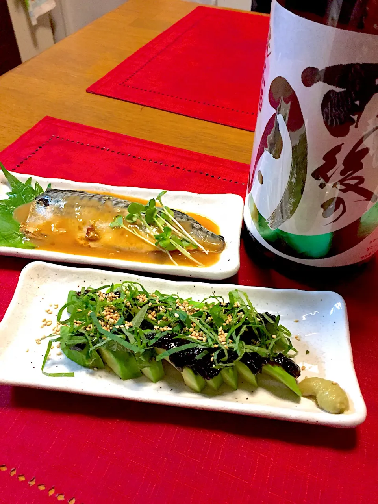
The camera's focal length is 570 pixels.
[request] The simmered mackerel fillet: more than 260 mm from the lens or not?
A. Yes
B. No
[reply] A
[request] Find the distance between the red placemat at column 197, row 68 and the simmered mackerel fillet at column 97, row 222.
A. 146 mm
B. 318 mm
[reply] B
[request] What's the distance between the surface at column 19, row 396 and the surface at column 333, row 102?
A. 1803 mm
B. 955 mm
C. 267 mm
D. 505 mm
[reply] C
